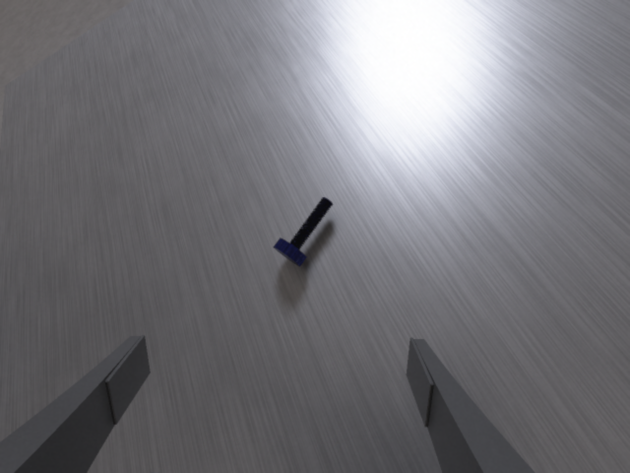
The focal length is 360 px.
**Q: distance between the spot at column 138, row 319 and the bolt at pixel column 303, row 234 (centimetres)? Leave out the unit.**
12.4

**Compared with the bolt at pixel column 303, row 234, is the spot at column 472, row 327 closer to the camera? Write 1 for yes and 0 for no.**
1

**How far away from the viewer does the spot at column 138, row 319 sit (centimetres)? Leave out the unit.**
23.5

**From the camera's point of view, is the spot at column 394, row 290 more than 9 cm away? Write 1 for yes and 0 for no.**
1

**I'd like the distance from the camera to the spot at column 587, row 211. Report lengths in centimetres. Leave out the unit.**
17.6

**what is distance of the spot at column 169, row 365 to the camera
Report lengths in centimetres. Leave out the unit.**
21.5

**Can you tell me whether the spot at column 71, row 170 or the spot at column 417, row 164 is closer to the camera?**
spot at column 417, row 164

